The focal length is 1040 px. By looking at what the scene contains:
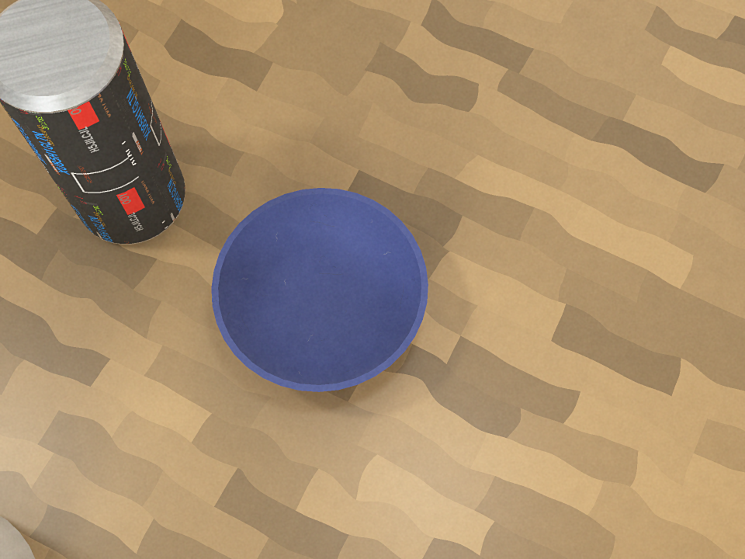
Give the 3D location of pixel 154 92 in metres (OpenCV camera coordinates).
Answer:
(-0.110, -0.095, 0.528)

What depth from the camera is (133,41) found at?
539 millimetres

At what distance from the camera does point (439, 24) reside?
540mm

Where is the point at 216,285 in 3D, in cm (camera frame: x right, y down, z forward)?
(-6.9, 0.3, 46.0)

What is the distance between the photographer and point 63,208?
19.93 inches

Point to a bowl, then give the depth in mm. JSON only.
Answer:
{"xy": [320, 289], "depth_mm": 485}

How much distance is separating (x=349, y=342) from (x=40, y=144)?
0.16 metres

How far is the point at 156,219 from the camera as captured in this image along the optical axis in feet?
1.58

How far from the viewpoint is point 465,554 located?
446 mm

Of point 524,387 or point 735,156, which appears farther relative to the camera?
point 735,156

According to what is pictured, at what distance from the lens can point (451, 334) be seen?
0.48 meters

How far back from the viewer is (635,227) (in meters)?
0.50

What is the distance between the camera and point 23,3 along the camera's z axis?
38.8 cm

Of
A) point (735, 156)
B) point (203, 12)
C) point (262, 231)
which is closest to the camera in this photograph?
point (262, 231)

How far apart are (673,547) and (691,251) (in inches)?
5.46

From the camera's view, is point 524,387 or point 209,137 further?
point 209,137

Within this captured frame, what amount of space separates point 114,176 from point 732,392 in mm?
288

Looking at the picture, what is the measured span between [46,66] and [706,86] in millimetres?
323
